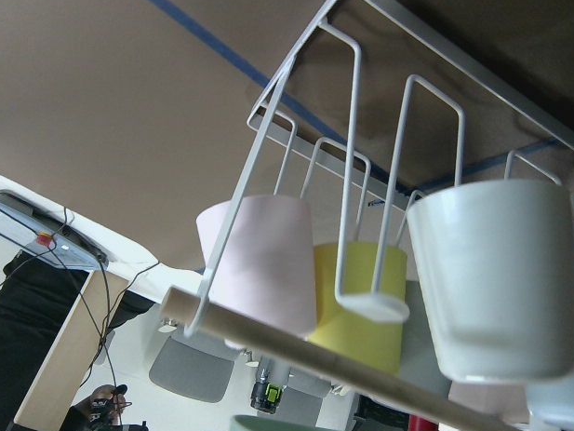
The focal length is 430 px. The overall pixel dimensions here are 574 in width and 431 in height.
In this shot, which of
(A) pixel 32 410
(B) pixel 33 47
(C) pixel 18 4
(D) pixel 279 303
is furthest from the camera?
(A) pixel 32 410

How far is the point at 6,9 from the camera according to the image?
29.8 centimetres

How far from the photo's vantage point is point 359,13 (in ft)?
0.764

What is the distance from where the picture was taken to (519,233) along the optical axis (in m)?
0.183

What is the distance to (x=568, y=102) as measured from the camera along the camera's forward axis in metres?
0.244

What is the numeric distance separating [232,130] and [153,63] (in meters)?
0.076

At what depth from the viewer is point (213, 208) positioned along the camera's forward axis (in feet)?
0.855

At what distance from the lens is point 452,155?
1.006 ft

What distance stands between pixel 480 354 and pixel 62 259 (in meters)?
1.093

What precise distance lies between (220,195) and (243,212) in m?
0.196

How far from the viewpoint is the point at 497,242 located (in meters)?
0.184

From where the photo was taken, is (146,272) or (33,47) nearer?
(33,47)

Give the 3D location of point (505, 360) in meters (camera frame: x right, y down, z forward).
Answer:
(0.088, 0.059, 0.174)

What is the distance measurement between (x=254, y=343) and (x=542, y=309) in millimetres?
121

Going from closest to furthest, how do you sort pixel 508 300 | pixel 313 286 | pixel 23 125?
pixel 508 300 < pixel 313 286 < pixel 23 125

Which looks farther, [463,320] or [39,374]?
[39,374]

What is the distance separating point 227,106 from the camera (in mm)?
324

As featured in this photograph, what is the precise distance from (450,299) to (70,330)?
44.49 inches

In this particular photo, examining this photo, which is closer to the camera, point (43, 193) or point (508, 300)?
point (508, 300)

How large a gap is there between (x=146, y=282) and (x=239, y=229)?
99.8 centimetres

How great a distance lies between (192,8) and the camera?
0.851 feet

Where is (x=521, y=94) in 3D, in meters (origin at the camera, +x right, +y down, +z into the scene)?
(0.135, -0.069, 0.248)

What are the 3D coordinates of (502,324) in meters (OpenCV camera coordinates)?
(0.089, 0.045, 0.177)
